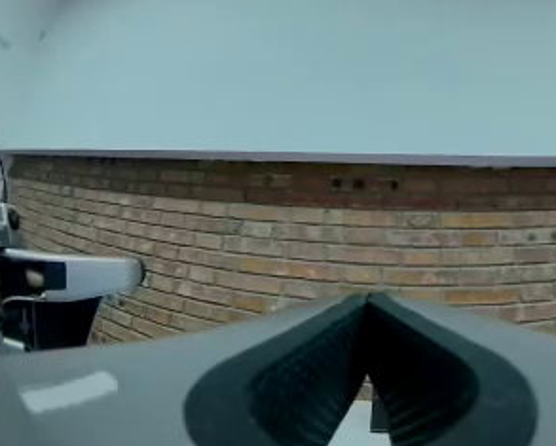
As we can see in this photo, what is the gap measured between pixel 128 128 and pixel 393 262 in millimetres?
1171

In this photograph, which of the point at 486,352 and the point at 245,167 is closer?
the point at 486,352

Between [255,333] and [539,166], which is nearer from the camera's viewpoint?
[255,333]

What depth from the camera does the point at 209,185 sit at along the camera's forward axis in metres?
1.149

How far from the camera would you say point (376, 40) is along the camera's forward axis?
0.847m

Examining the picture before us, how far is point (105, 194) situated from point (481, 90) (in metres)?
1.639

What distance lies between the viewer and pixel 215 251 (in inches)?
42.96

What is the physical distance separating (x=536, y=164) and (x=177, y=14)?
5.712 ft

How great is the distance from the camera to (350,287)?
0.899 m

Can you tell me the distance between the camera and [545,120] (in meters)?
0.598

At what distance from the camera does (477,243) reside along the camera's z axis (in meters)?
0.766

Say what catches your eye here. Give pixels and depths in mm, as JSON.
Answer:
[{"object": "brick wall", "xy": [520, 238], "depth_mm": 711}]

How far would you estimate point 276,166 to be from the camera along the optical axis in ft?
3.468

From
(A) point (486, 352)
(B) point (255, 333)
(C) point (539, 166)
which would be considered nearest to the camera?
(A) point (486, 352)

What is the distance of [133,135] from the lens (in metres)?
1.159

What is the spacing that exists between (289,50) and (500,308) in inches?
45.81

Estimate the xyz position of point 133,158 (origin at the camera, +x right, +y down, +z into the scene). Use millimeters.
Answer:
(-682, -271, 1332)

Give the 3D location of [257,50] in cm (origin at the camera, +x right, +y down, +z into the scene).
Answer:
(-11.5, -66.5, 102.1)
